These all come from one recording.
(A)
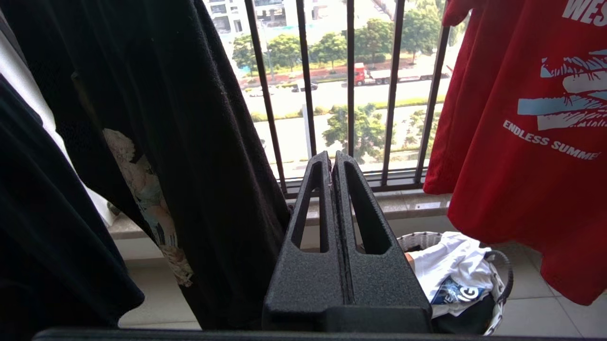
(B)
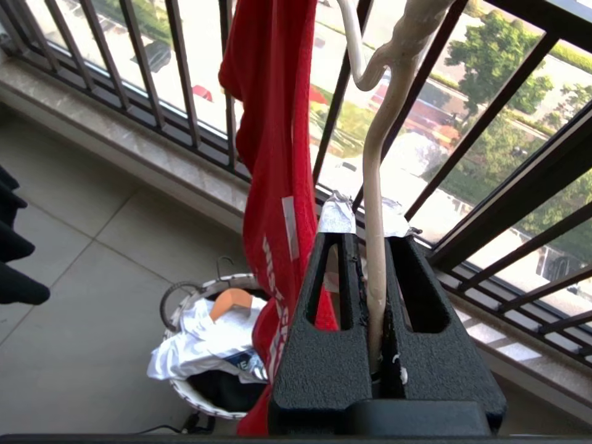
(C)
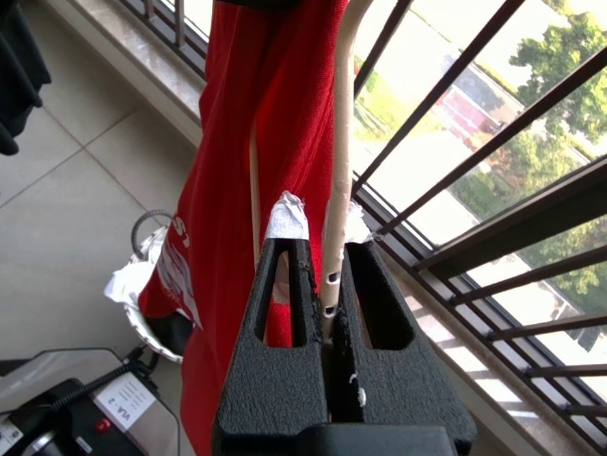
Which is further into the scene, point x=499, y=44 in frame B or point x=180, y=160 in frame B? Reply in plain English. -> That would be point x=180, y=160 in frame B.
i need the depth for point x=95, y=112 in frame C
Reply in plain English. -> 124.5 centimetres.
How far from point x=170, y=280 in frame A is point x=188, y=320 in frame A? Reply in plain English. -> Straight line: 17.2 centimetres.
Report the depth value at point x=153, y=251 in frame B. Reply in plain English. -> Looks like 123.3 centimetres.
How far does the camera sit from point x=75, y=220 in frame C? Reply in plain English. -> Roughly 117.3 centimetres.
